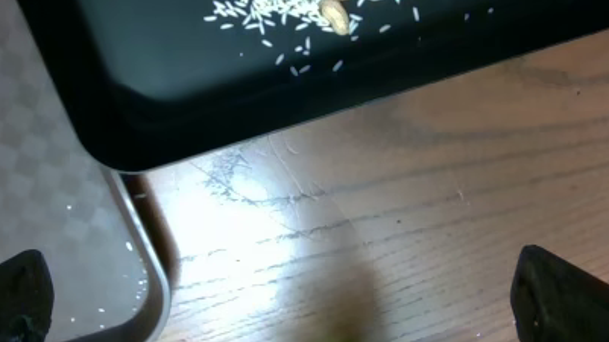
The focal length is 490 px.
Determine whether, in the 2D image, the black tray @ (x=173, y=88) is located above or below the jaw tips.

above

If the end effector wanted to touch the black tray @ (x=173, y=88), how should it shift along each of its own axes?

left by 52 mm; down by 25 mm; forward by 167 mm

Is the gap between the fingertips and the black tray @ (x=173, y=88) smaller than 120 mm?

no

